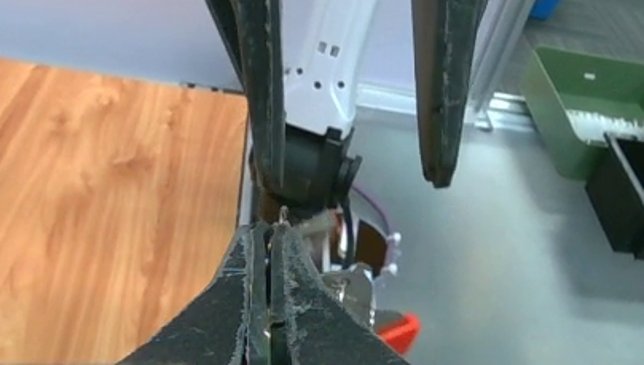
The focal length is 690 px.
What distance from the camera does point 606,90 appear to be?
0.988m

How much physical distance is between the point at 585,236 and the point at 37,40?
70.4cm

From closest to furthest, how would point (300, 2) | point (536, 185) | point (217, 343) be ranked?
point (217, 343) → point (300, 2) → point (536, 185)

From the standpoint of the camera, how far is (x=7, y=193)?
63.5cm

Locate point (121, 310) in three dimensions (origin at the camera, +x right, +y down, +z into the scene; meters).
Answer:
(-0.168, 0.106, 0.569)

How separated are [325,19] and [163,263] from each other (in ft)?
0.856

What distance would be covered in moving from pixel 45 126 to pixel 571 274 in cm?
57.2

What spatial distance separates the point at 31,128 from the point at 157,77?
8.85 inches

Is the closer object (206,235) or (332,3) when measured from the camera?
(332,3)

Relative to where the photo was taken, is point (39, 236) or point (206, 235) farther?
point (206, 235)

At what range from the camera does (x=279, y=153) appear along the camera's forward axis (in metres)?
0.160

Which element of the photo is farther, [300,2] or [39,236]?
[39,236]

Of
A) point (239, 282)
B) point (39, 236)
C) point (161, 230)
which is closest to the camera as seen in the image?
point (239, 282)

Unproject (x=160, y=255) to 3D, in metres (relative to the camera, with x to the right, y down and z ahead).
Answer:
(-0.148, 0.067, 0.621)

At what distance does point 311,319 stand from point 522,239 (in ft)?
2.265

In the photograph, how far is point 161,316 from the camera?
0.572 meters

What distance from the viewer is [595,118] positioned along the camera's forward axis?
3.171 feet

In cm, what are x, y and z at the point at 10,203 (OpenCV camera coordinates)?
(-29.4, 2.0, 62.9)

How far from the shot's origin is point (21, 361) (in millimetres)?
511

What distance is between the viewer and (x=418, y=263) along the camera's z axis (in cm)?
68.6

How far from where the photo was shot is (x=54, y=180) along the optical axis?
66.4 cm

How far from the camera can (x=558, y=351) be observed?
25.29 inches

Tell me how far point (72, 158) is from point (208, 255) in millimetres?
188
